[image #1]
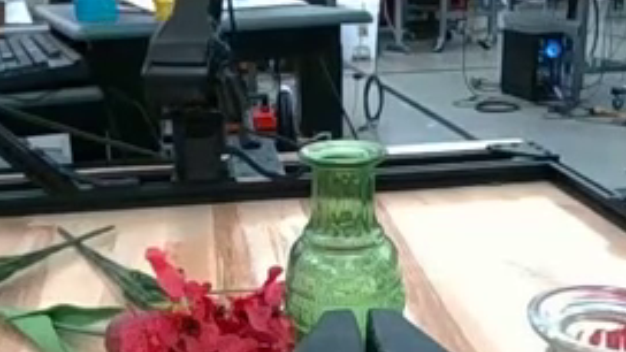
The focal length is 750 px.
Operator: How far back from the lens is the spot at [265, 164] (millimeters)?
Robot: approx. 801 millimetres
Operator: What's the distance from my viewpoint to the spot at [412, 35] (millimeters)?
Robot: approx. 5796 millimetres
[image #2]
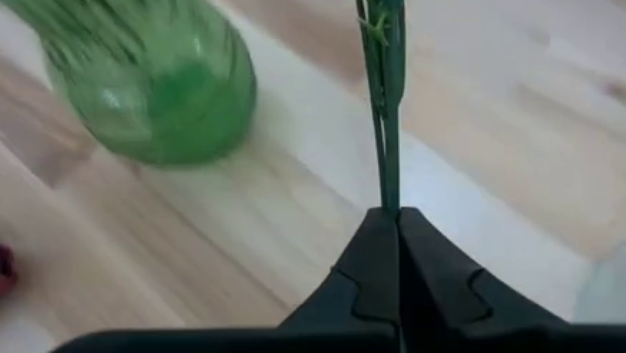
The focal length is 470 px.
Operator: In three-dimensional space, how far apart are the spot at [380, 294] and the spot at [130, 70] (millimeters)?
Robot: approx. 128 millimetres
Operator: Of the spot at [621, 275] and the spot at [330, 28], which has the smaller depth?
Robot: the spot at [621, 275]
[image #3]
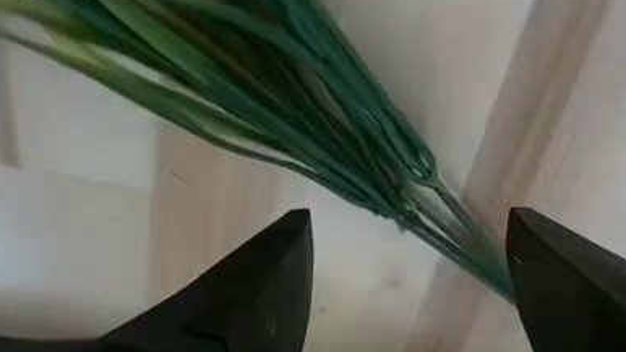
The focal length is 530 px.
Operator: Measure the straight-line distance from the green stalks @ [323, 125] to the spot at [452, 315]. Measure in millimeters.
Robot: approx. 85 millimetres
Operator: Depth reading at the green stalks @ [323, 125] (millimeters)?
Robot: approx. 140 millimetres
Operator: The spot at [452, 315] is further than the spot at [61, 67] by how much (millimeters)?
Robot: approx. 32 millimetres
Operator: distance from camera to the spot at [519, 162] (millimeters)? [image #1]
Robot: approx. 808 millimetres
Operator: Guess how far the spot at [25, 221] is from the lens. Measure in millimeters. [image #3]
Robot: approx. 174 millimetres
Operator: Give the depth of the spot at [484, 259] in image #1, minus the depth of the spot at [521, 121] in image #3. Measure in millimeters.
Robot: 464 millimetres
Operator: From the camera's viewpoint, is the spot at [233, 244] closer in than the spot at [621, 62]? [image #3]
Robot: nope
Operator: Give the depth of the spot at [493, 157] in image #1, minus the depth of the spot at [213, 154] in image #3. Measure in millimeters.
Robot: 683 millimetres
